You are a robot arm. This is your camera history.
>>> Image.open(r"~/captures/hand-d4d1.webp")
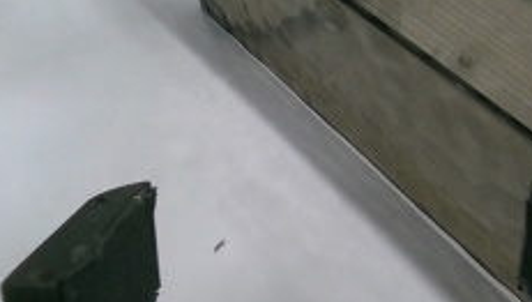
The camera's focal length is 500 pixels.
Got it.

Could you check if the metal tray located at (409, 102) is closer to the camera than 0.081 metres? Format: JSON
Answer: {"answer": false}
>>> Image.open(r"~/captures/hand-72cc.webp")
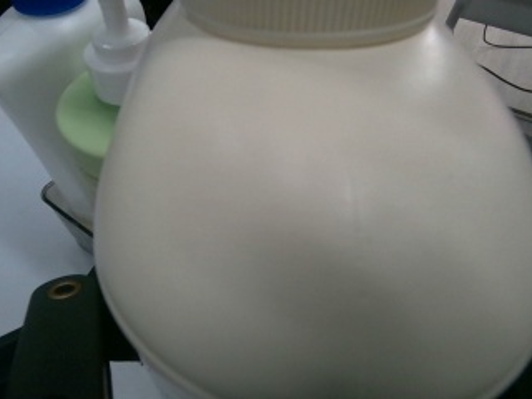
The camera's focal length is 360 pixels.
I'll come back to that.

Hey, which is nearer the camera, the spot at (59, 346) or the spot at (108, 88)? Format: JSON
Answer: {"answer": "spot at (59, 346)"}
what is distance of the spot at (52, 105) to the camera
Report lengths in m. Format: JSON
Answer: {"answer_m": 0.188}
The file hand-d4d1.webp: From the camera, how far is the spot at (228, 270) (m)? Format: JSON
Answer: {"answer_m": 0.199}
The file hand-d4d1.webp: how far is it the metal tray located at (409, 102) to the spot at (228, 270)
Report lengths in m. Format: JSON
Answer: {"answer_m": 0.095}
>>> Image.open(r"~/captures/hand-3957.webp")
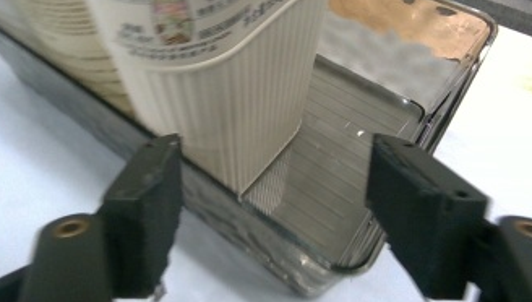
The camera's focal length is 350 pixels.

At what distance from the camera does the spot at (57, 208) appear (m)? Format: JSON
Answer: {"answer_m": 0.199}
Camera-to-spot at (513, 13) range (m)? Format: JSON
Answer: {"answer_m": 1.247}
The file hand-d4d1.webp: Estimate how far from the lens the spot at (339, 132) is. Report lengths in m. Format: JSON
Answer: {"answer_m": 0.227}
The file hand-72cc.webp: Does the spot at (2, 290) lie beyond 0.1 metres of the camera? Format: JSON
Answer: {"answer": true}
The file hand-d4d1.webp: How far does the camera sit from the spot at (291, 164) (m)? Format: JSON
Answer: {"answer_m": 0.224}
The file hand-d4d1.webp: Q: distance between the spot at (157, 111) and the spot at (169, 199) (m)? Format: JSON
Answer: {"answer_m": 0.050}
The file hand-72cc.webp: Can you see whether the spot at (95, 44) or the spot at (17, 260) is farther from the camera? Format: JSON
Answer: {"answer": "spot at (17, 260)"}
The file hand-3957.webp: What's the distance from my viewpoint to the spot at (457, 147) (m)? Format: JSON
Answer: {"answer_m": 0.231}
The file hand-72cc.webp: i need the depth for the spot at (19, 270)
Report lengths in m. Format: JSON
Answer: {"answer_m": 0.306}
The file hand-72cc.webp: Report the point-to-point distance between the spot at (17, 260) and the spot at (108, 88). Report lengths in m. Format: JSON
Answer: {"answer_m": 0.249}
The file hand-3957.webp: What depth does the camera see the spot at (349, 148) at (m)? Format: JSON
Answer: {"answer_m": 0.227}
